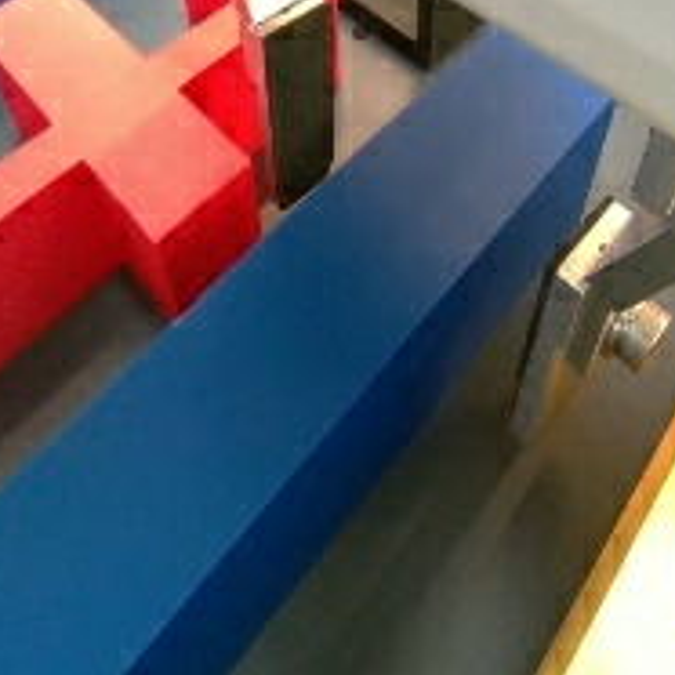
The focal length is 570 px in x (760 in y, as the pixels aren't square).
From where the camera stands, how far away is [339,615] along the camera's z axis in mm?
125

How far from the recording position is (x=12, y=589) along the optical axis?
0.307 ft

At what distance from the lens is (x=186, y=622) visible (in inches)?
3.74

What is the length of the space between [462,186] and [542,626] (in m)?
0.077

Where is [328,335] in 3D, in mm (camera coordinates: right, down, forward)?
(-2, 0, 115)

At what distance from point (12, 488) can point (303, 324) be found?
0.057 meters

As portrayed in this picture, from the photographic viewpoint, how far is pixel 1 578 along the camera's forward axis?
0.310ft

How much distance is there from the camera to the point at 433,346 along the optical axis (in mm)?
127

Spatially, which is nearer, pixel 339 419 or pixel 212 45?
pixel 339 419

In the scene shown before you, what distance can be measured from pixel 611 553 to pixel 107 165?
0.138 meters

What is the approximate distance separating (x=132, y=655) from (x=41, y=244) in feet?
0.322

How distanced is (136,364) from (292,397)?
0.032 m

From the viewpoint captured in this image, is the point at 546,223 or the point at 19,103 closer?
the point at 546,223

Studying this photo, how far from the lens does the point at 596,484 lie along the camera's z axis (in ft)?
0.447

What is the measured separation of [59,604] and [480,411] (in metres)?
0.101

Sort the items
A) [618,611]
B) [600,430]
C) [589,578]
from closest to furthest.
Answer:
[618,611] < [589,578] < [600,430]

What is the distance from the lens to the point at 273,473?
10.1 centimetres

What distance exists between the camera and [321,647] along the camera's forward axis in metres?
0.122

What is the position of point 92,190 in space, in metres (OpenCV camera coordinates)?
(-0.066, -0.029, 0.158)

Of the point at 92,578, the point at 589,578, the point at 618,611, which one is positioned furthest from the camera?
the point at 589,578

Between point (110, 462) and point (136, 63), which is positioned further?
point (136, 63)

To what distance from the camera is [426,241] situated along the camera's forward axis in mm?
125

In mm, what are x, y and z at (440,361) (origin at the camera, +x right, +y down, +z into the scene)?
(25, 4, 135)
